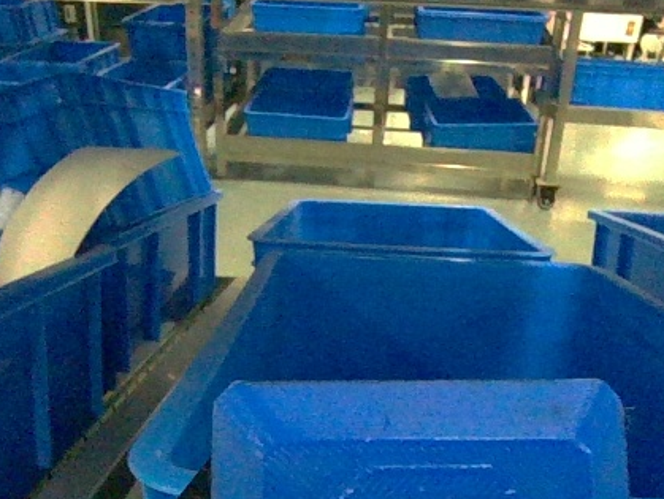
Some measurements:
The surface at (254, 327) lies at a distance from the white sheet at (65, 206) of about 24.3cm.
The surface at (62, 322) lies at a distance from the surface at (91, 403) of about 10.5cm.
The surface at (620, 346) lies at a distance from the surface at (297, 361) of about 29.9cm.
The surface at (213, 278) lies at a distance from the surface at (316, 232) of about 18.6cm.
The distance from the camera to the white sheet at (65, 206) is 58.2cm.
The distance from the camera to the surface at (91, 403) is 58.1cm.
